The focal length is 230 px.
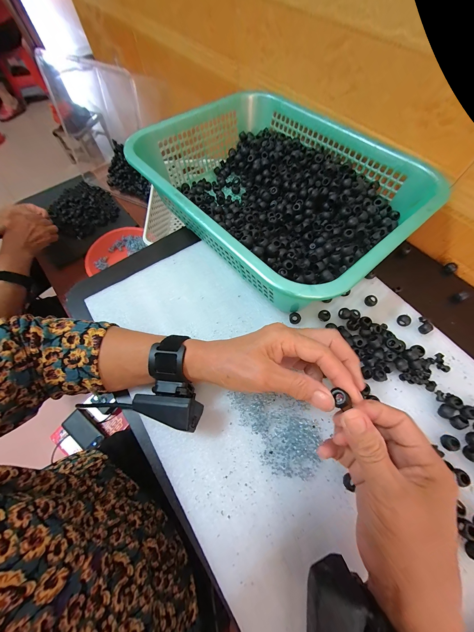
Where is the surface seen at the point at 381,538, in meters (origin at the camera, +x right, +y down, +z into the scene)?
(0.096, 0.148, 0.154)

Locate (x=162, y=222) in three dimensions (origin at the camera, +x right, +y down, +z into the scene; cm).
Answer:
(-20.9, -26.1, 65.0)

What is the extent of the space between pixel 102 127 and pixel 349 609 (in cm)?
255.1

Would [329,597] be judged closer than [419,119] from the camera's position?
Yes

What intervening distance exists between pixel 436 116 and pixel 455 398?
345mm

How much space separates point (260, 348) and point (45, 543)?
235 mm

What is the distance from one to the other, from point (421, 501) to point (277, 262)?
254 mm

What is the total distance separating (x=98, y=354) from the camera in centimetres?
24.2

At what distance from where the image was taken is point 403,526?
14.7 centimetres

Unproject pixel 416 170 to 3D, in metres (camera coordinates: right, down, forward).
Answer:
(0.249, -0.202, 0.321)

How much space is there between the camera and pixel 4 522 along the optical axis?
0.173 m

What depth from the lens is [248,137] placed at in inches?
17.89

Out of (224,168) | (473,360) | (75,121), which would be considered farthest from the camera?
(75,121)

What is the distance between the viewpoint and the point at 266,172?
1.335ft

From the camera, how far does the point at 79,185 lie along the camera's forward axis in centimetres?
76.0

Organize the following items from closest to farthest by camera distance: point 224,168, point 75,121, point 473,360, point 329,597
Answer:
point 329,597
point 473,360
point 224,168
point 75,121

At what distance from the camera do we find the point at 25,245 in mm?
551

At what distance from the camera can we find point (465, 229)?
0.332 metres

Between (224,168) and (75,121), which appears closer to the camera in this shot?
(224,168)

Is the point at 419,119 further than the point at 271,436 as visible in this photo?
Yes

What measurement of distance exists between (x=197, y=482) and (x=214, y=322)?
0.598 feet

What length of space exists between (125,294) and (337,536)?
37.3 cm

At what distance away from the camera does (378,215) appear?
13.41 inches
